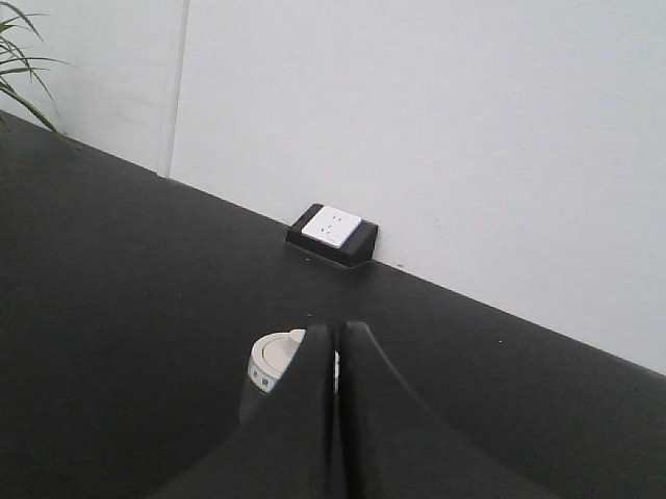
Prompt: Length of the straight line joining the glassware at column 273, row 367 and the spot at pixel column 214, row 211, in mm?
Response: 686 millimetres

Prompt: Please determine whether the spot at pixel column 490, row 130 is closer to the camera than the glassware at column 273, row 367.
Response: nope

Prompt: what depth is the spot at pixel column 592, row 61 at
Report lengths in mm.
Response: 757 millimetres

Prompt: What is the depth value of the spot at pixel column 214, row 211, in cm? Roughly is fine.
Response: 107 centimetres

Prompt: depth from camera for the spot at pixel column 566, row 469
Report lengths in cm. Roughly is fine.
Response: 52 centimetres

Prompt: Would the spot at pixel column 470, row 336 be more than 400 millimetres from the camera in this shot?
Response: yep

